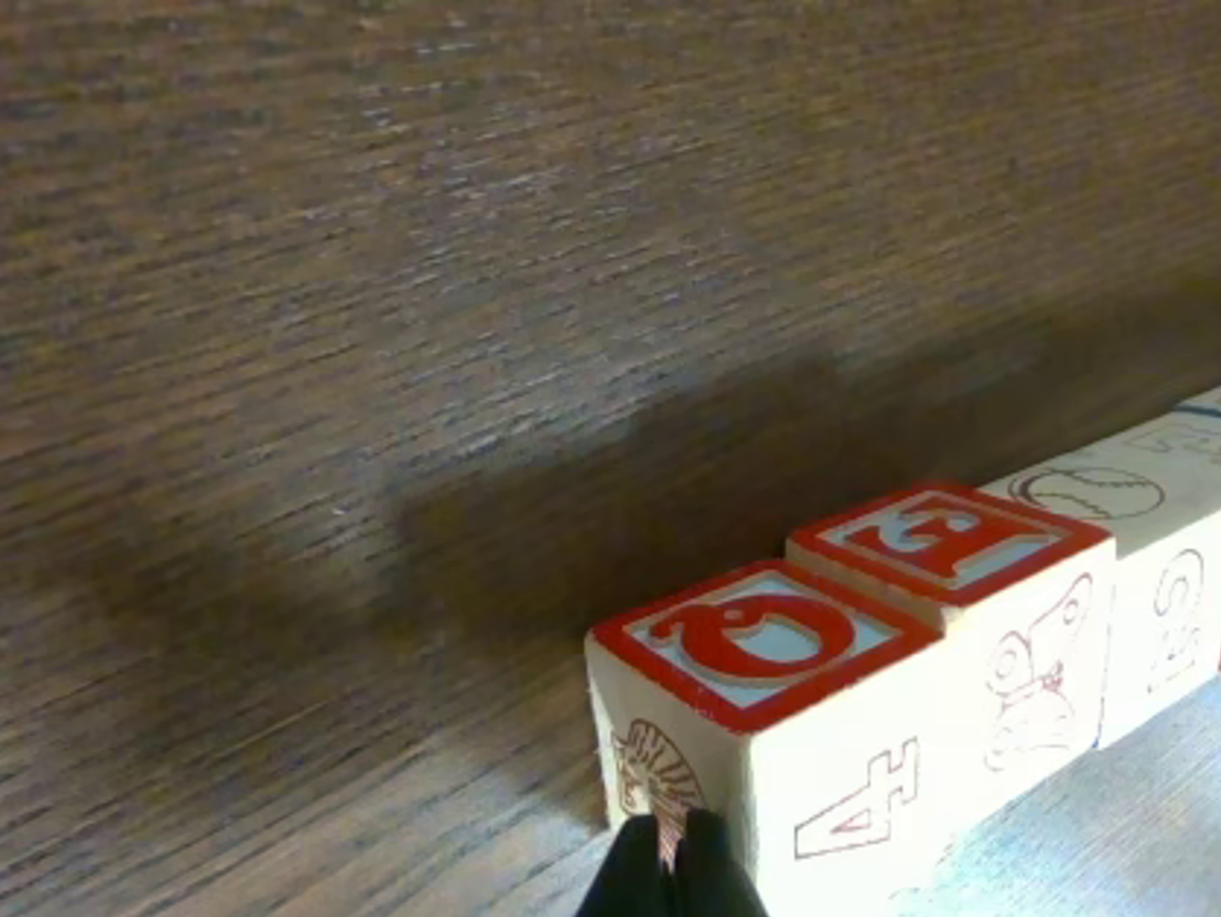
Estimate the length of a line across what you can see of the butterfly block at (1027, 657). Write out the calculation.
Real size ≈ 4.0 cm
Edges: (910, 492), (1091, 747)
Apparent size = √((1091 − 910)² + (747 − 492)²) = 313 px
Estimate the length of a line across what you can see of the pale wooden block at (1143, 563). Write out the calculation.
Real size ≈ 3.8 cm
Edges: (1091, 450), (1199, 683)
Apparent size = √((1199 − 1091)² + (683 − 450)²) = 257 px
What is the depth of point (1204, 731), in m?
0.21
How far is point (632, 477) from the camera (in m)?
0.11
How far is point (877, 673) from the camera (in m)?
0.09
